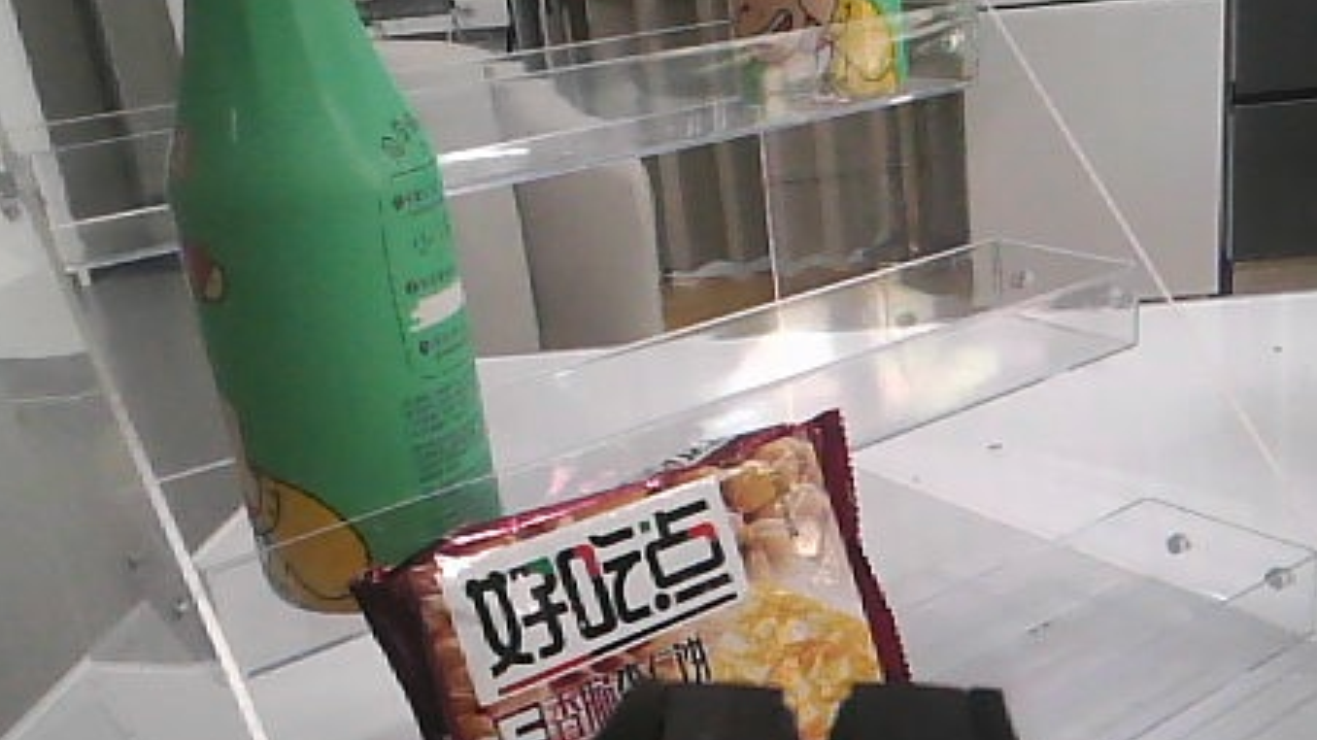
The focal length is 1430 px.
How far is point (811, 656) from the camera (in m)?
0.396
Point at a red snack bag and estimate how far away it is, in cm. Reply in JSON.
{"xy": [715, 569], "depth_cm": 38.0}
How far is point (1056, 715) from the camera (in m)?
0.484
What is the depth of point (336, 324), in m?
0.353
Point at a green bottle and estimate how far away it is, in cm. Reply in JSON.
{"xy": [307, 199], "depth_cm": 34.2}
